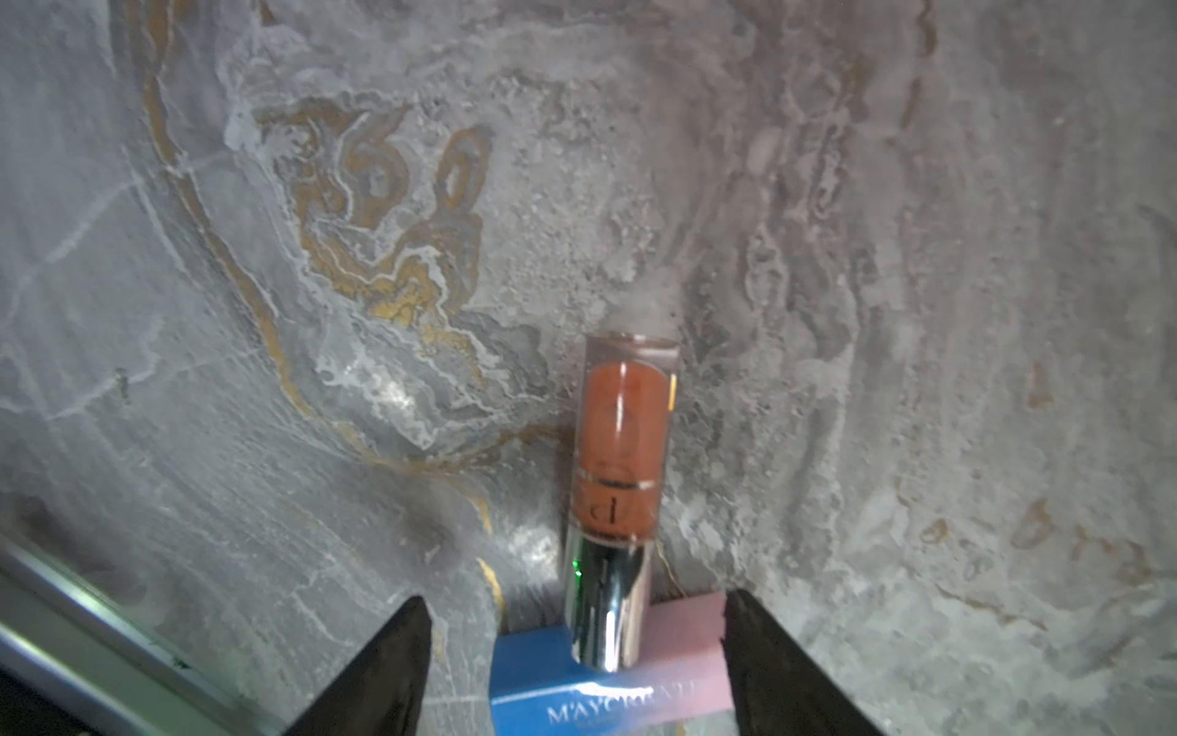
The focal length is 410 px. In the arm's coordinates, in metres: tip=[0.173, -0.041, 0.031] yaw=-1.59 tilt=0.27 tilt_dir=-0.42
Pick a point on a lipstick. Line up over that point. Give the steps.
Lipstick: at (627, 451)
Going straight down, the gripper lands at: (576, 600)
Gap right in the picture ≈ 0.011 m
Gap up in the picture ≈ 0.036 m
Picture right, in the arm's axes = (cos(yaw), sin(yaw)) = (cos(-1.59), sin(-1.59)) = (-0.019, -1.000)
Picture up, in the arm's axes = (-sin(yaw), cos(yaw)) = (1.000, -0.019)
Move = gap right × picture right + gap up × picture up = 0.011 × (-0.019, -1.000) + 0.036 × (1.000, -0.019) = (0.036, -0.012) m
Target = tip + move = (0.173, -0.041) + (0.036, -0.012) = (0.209, -0.053) m
Length of the move = √(0.036² + (-0.012)²) = 0.038 m
Lined up before the move (within 0.02 m)? 0.038 ≥ 0.02, so no
